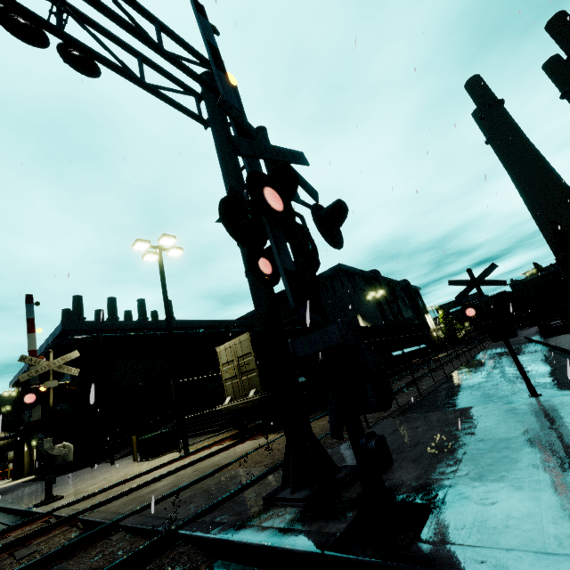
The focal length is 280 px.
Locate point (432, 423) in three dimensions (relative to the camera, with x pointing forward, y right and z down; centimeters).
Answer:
(585, 302, 284)

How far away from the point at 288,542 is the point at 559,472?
2.78 m

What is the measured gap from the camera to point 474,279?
645 centimetres

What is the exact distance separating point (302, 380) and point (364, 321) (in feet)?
97.5

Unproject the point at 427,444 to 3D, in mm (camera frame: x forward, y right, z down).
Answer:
(4672, 2329, 2621)

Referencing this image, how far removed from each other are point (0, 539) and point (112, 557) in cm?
533

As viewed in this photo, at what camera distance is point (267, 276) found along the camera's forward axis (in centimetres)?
442

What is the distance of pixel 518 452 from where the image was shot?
346cm

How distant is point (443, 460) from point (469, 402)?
15.9 ft

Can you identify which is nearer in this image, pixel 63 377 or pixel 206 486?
pixel 206 486

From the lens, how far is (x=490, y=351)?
2314 cm

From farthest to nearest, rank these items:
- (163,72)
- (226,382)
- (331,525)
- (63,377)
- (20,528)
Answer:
1. (63,377)
2. (226,382)
3. (20,528)
4. (163,72)
5. (331,525)

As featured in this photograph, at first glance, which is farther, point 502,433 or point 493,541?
point 502,433

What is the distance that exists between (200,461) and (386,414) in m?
5.97

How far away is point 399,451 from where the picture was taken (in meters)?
4.75

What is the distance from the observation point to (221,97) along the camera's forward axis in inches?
141

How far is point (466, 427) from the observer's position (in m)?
4.95

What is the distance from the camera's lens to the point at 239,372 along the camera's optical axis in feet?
42.4

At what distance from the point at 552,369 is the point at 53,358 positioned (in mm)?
30404

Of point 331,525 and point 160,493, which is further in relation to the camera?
point 160,493

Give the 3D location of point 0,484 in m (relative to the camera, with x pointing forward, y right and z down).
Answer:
(30.34, -30.30, 21.19)

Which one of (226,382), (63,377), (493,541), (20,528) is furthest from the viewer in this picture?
(63,377)

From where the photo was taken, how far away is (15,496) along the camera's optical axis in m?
14.4
